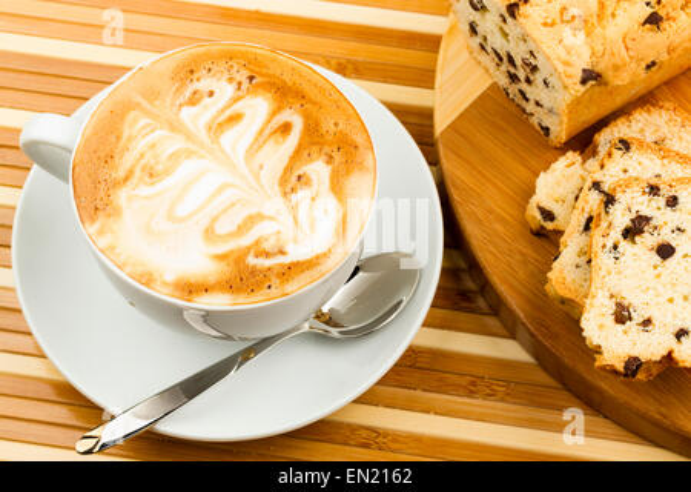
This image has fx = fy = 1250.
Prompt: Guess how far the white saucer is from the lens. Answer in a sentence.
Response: The white saucer lies at roughly 44.6 centimetres from the camera.

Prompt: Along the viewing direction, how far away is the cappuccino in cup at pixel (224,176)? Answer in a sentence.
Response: Seen from the camera, the cappuccino in cup at pixel (224,176) lies at a depth of 42.3 centimetres.

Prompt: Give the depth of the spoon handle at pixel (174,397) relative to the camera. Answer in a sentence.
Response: The distance between the lens and the spoon handle at pixel (174,397) is 42.7 centimetres.

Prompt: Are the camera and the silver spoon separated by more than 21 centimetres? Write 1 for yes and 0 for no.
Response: 1

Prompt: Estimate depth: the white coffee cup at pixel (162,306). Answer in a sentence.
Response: The white coffee cup at pixel (162,306) is at a depth of 40.8 centimetres.

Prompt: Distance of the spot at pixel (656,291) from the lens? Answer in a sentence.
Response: Looking through the camera, the spot at pixel (656,291) is about 45.7 centimetres away.

